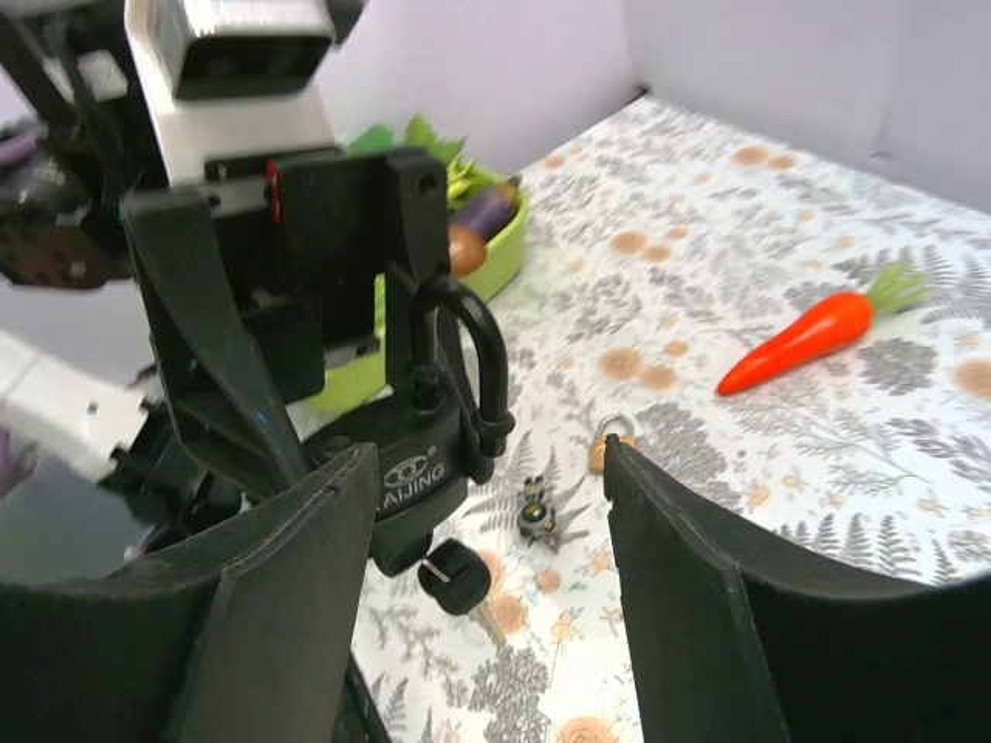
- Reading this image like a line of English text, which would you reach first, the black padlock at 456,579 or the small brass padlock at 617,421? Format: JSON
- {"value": "the black padlock"}
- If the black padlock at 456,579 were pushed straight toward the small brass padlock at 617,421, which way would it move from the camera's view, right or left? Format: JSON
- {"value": "right"}
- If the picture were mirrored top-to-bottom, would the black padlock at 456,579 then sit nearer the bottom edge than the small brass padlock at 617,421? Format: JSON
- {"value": "no"}
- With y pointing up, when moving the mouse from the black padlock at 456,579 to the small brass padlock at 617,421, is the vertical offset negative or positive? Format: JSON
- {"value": "positive"}
